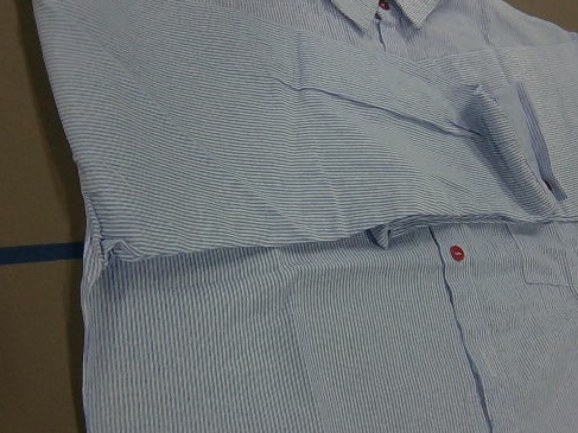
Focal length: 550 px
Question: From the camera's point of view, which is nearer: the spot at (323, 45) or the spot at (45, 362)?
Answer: The spot at (45, 362).

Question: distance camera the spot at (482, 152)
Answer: 48.9 cm.

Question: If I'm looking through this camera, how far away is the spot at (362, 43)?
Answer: 48.0 cm.

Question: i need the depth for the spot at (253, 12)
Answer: 44.5 cm.

